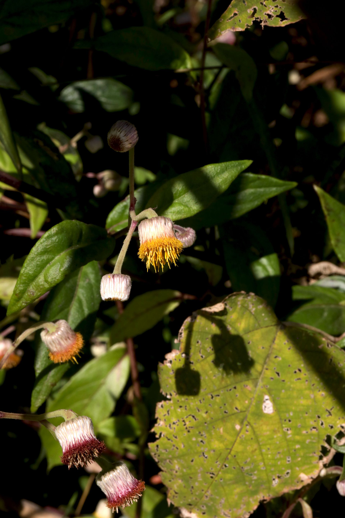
(1) How big is the hairy stem @ (124,248) along its longest side?
Solution: About 15 millimeters.
(2) Camera-to-brown florets @ (78,442) range?
Solution: It's about 157 millimeters away.
(3) Okay, and how long is the green stem @ (131,183)?
Solution: Maybe 20 millimeters.
(4) How wide should I open the fingers to get around the yellow disc floret @ (158,242)?
Solution: Around 10 millimeters, I'd say.
(5) Work out how far the green stem @ (131,183) is from the brown florets @ (78,442).
Solution: The distance is about 72 millimeters.
(6) Before the grasp: does the green leaf @ (77,316) fit within a 38 millimeters grip aperture?
Solution: yes
